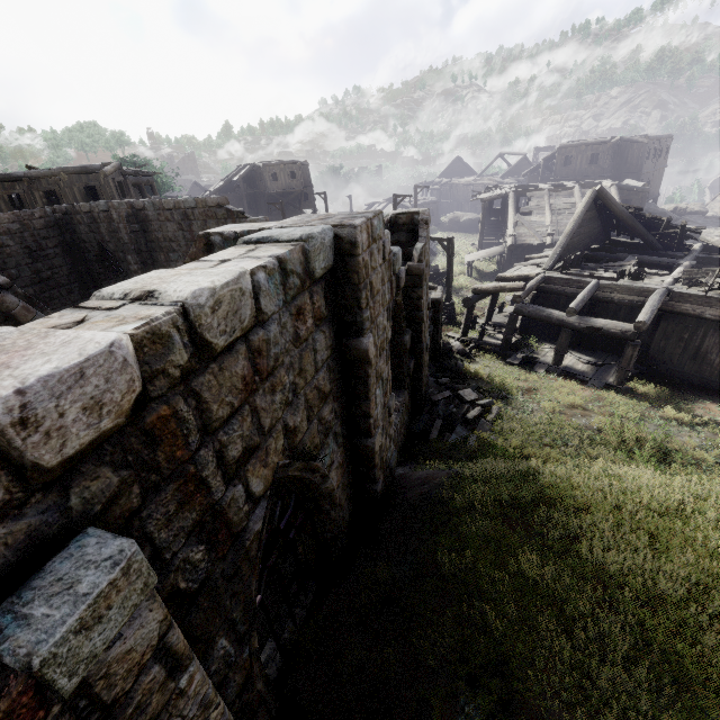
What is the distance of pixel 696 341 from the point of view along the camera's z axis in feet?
43.8

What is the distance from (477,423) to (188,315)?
34.9 ft

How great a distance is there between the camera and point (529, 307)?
1535 centimetres

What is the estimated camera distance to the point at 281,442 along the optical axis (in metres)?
3.38

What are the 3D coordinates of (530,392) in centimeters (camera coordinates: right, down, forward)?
(638, 120, 1348)

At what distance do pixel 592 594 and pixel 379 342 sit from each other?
3.72 meters

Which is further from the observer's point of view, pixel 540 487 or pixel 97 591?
pixel 540 487

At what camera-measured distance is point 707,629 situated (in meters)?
3.23

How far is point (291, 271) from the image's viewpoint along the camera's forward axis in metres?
3.33

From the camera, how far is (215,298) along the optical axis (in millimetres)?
2254

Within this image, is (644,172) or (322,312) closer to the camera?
(322,312)

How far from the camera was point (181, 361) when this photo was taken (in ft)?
7.03

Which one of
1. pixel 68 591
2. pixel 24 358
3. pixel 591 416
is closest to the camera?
pixel 68 591

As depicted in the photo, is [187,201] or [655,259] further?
[655,259]

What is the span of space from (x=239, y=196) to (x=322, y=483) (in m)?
48.6

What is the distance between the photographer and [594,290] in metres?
14.8

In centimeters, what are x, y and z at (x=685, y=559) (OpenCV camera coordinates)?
(336, 206, 371)

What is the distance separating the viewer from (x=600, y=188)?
1769 cm

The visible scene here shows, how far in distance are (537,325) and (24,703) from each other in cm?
1927

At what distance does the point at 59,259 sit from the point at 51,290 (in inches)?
67.6

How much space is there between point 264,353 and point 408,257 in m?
7.72

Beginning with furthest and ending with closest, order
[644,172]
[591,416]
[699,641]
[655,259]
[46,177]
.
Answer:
[644,172] → [46,177] → [655,259] → [591,416] → [699,641]

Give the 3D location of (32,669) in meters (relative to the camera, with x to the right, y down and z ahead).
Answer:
(-1.09, 1.03, 1.19)
